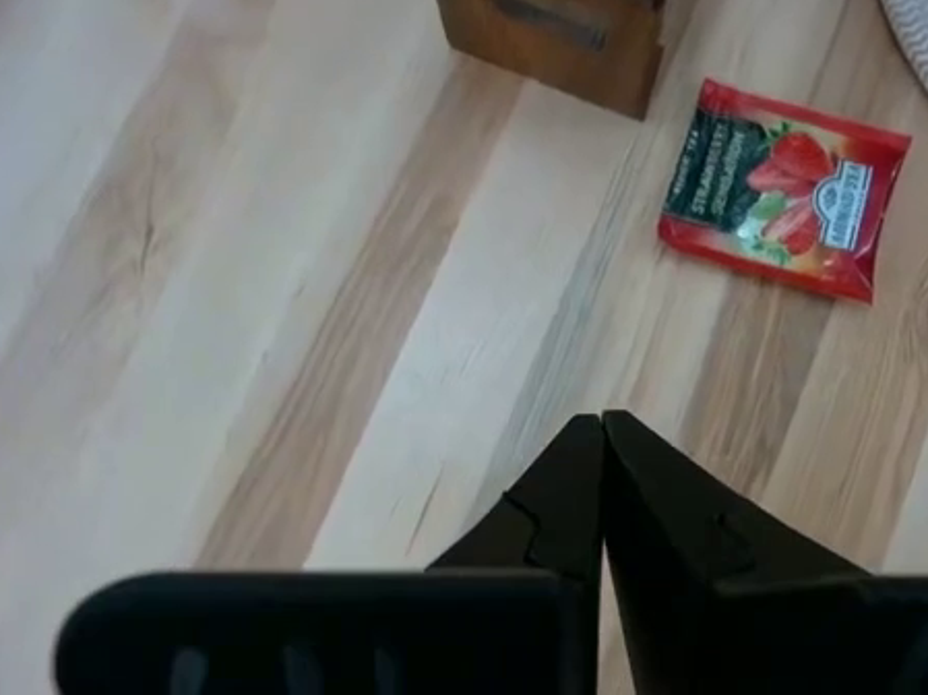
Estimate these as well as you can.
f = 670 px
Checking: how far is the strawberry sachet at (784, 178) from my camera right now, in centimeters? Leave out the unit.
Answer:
23.1
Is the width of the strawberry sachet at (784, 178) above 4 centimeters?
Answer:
yep
